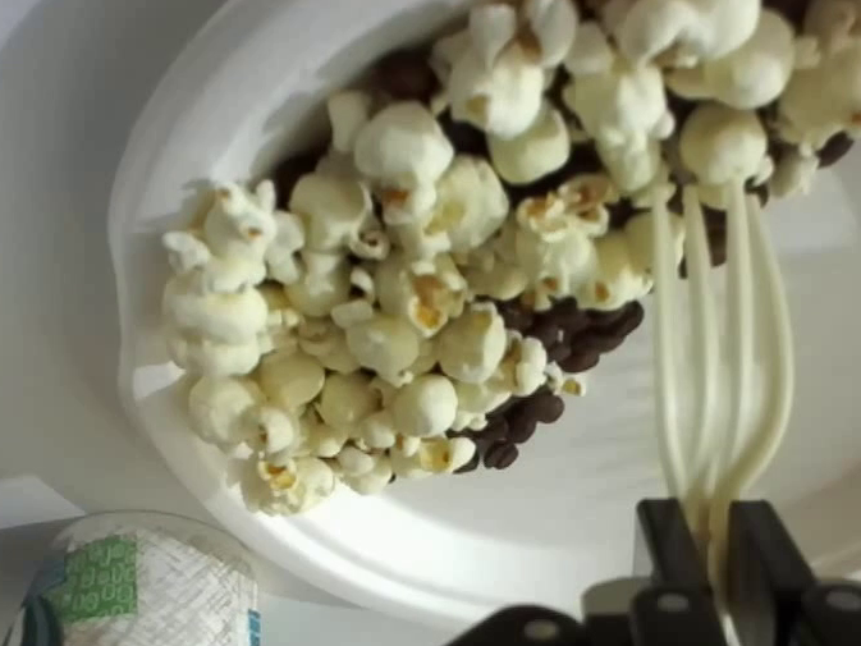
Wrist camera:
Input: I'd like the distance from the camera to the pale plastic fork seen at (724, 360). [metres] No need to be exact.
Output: 0.17 metres
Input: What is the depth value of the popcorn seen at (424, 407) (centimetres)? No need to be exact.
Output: 19 centimetres
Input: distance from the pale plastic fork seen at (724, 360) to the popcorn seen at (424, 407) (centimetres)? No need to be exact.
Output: 6 centimetres
